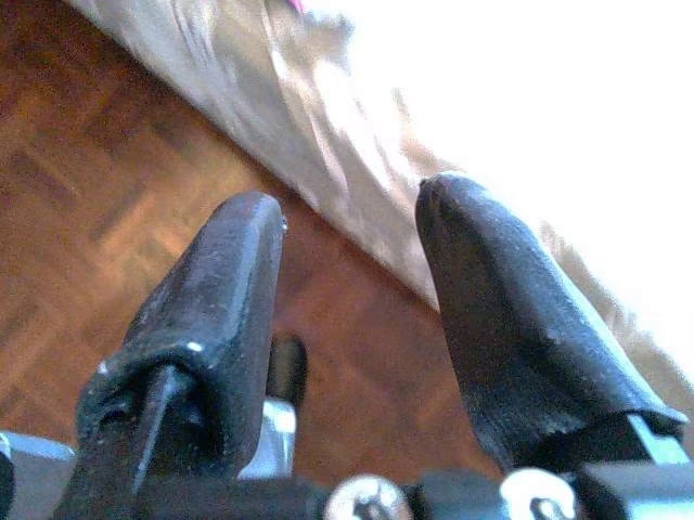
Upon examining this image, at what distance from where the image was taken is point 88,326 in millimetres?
760

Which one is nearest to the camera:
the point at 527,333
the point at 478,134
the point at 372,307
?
the point at 527,333

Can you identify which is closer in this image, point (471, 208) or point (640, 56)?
point (471, 208)

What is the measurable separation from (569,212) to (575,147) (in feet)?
0.15

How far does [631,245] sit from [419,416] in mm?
479

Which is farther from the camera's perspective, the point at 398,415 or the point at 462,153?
the point at 398,415

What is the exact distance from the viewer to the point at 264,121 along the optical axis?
1.241 ft

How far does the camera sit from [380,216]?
379mm

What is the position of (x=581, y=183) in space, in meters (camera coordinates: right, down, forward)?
(0.171, -0.054, 0.310)

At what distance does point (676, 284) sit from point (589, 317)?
32.4 cm

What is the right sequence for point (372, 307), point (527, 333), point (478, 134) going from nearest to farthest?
point (527, 333), point (478, 134), point (372, 307)

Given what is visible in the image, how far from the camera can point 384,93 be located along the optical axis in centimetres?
31.4

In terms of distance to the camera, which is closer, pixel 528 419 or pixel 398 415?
pixel 528 419

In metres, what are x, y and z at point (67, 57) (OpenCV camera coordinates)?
(-0.518, -0.377, 0.812)

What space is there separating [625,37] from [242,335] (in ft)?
1.23

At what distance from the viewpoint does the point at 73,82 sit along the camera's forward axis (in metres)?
0.80

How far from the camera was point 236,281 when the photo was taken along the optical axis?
0.06 meters

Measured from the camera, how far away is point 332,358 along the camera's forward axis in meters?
0.71

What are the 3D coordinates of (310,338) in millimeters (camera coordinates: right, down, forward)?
(-55, 131, 711)

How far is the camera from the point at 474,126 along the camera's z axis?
31.1 centimetres

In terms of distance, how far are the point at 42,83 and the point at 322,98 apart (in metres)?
0.77

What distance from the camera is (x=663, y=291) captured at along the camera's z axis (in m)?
0.31
